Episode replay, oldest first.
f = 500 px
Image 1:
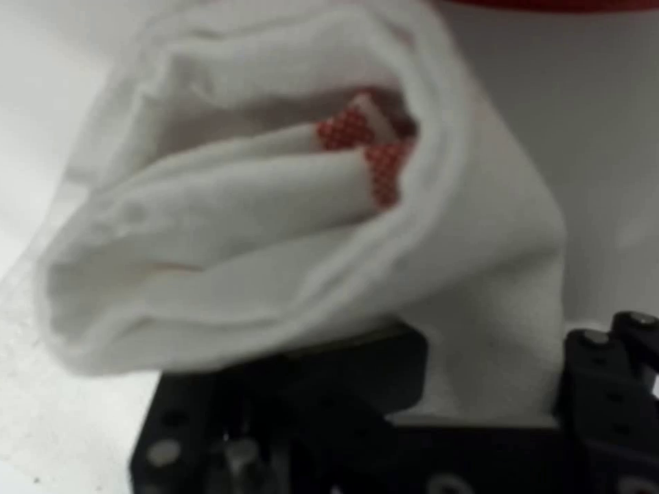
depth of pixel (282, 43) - 122 mm
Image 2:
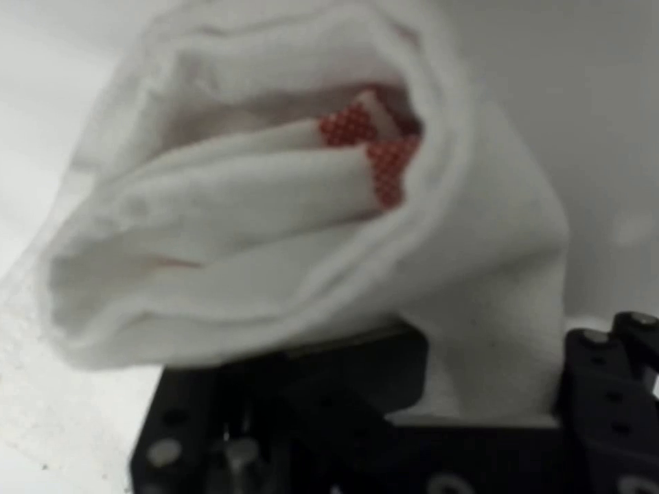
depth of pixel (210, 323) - 129 mm
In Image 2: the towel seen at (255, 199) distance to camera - 125 mm
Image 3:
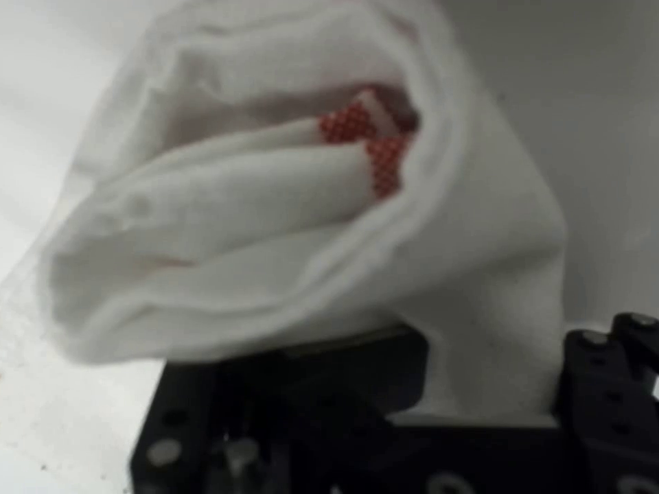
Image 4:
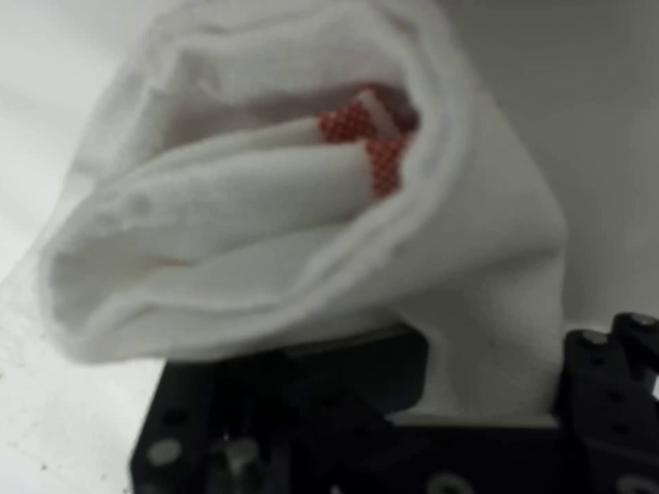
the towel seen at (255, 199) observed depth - 124 mm
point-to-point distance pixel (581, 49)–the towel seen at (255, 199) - 89 mm
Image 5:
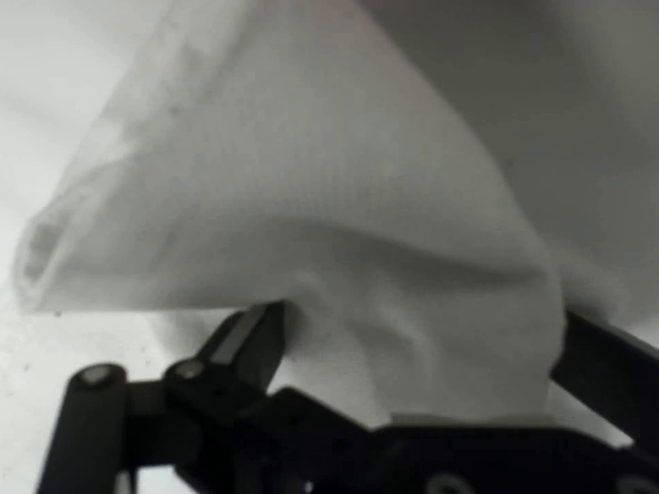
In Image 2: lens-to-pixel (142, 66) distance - 128 mm
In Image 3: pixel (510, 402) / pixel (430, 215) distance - 50 mm
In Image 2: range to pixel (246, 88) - 128 mm
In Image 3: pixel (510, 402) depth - 125 mm
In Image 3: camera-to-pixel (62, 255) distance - 134 mm
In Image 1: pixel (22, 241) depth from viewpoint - 153 mm
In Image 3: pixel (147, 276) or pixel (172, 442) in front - pixel (172, 442)
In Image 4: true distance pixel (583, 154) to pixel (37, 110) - 152 mm
